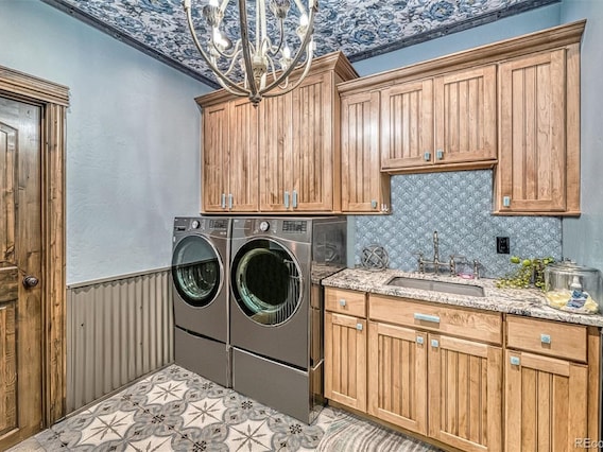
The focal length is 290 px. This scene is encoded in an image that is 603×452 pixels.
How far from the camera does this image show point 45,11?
1865 millimetres

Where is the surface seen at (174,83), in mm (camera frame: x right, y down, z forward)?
(-1184, -1333, 2705)

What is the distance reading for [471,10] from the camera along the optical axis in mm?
2017

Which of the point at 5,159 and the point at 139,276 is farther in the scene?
the point at 139,276

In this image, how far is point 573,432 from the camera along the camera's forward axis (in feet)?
4.43

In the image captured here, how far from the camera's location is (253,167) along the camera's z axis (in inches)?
102

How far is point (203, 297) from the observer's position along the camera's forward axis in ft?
8.09

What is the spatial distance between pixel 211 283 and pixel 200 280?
17cm

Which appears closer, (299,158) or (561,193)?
(561,193)

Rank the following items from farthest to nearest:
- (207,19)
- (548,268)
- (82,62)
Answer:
(82,62) → (548,268) → (207,19)

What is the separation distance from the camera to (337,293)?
2025 mm

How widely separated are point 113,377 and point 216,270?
1129mm

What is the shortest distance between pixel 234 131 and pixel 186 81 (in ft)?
2.36

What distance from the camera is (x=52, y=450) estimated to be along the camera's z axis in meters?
1.74

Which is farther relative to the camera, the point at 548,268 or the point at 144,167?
the point at 144,167

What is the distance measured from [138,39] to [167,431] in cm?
292

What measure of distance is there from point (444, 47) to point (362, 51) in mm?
662

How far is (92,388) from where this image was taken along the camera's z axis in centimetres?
215

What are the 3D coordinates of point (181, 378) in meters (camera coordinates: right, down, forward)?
(-1.04, 1.32, 2.50)

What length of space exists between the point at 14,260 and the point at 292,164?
6.41 ft

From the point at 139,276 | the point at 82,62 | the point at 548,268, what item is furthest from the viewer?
the point at 139,276

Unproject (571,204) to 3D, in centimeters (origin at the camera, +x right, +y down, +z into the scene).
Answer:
(154, -12, 163)

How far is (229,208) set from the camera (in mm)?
2771
